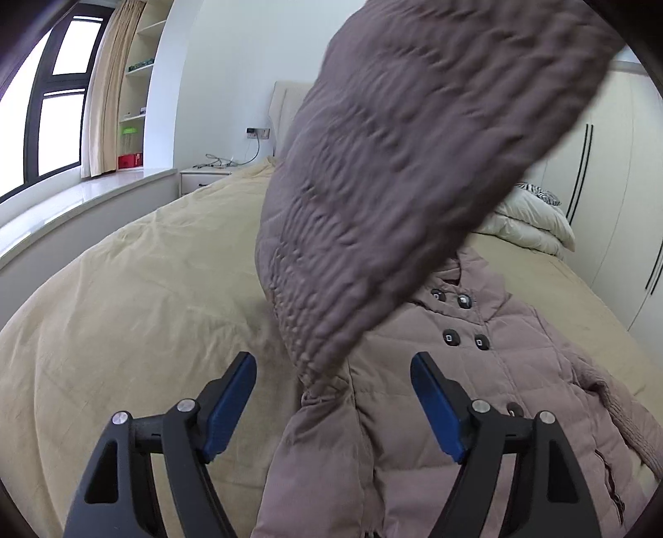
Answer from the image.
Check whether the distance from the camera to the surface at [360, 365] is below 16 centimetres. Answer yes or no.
no
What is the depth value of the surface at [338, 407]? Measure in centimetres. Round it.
about 18 centimetres
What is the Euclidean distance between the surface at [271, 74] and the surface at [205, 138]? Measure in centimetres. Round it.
about 72 centimetres
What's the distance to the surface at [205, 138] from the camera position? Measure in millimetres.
about 1570 millimetres
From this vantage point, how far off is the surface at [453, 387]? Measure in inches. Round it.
about 3 inches
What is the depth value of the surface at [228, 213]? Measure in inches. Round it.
about 23 inches
